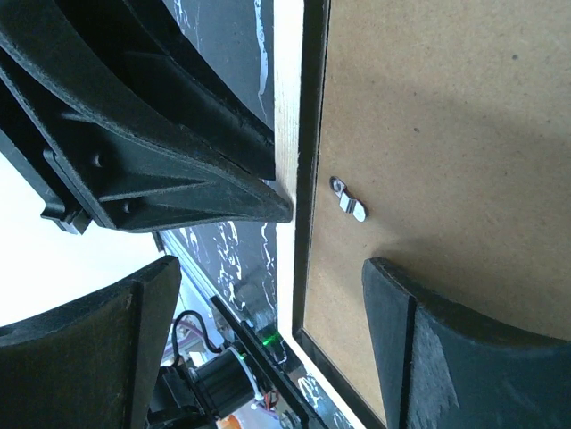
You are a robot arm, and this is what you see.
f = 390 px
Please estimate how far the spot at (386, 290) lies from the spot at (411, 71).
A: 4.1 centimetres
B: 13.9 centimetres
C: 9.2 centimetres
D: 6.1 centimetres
D

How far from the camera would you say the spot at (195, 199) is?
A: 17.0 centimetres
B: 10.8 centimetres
A

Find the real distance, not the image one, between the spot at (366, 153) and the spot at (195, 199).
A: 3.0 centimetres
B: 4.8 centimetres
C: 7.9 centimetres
C

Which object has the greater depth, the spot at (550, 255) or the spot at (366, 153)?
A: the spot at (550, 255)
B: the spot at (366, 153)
B

